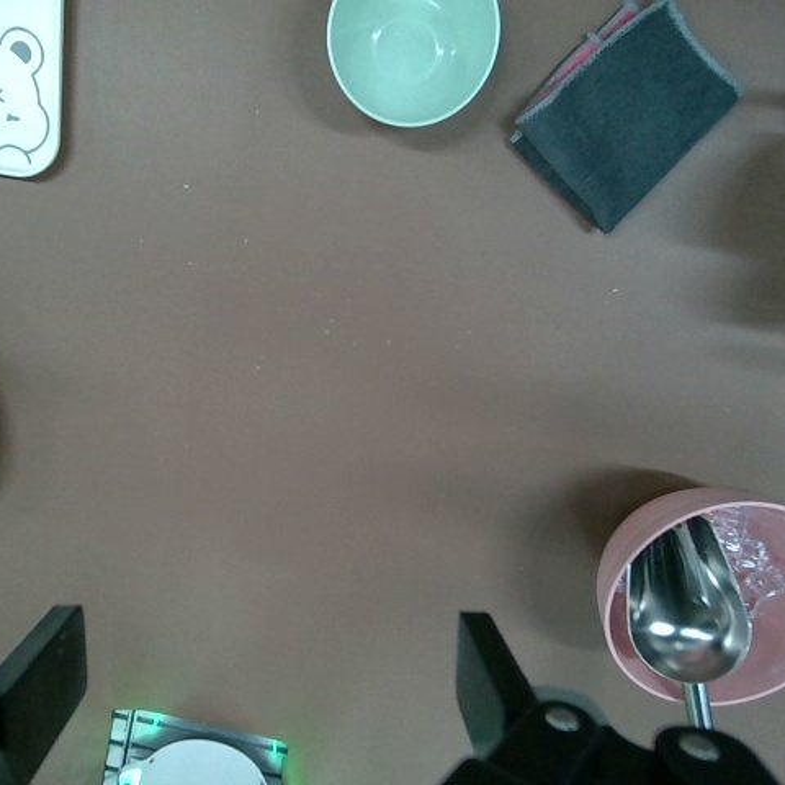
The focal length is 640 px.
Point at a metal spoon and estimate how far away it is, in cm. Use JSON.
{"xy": [682, 614], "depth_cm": 55.6}
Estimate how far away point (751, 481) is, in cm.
58.2
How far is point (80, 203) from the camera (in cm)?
53.1
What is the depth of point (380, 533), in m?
0.615
